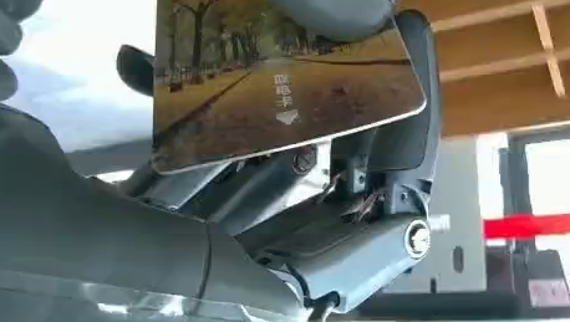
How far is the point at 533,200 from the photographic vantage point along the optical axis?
3180 millimetres

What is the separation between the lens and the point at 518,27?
19.7 cm

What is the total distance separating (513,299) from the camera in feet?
3.125

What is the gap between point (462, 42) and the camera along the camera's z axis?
21.1 cm

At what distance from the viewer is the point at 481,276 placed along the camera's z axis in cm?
98.3

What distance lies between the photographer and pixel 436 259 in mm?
1032

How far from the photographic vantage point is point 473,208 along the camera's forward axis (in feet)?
3.379
